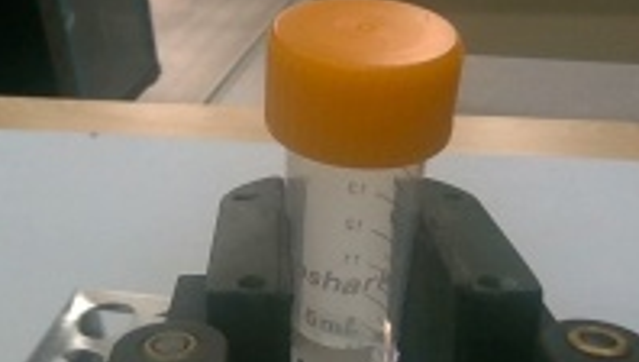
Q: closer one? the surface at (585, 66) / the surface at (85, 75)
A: the surface at (85, 75)
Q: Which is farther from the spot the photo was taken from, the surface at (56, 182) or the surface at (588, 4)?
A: the surface at (588, 4)
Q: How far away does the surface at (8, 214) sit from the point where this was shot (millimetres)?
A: 416 mm
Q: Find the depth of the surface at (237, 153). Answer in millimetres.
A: 474 mm
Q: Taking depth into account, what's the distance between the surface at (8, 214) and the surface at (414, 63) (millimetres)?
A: 403 mm
